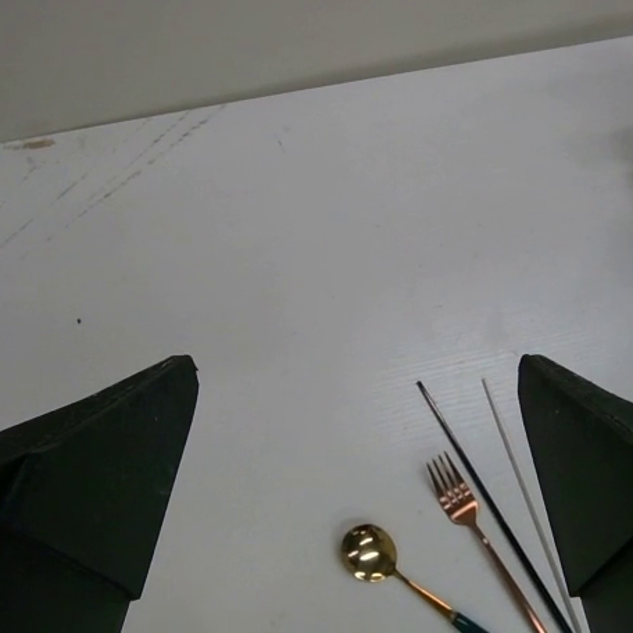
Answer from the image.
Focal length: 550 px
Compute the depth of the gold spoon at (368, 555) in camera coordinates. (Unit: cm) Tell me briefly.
The range from the camera to the gold spoon at (368, 555) is 40.4 cm.
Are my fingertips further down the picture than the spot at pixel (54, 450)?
No.
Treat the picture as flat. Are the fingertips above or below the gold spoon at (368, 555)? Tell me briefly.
In the picture, the fingertips are above the gold spoon at (368, 555).
